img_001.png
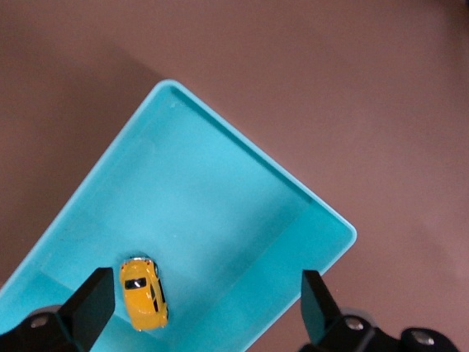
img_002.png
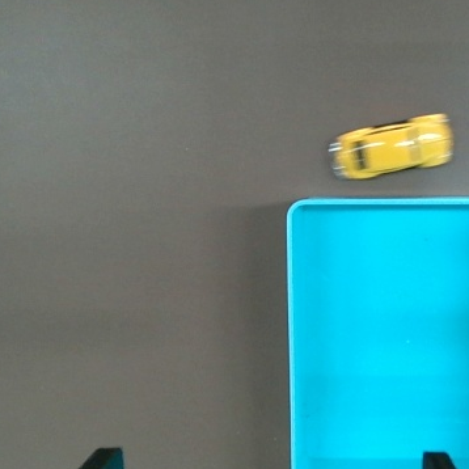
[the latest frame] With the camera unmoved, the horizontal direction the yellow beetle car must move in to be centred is left.
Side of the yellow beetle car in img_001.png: left.
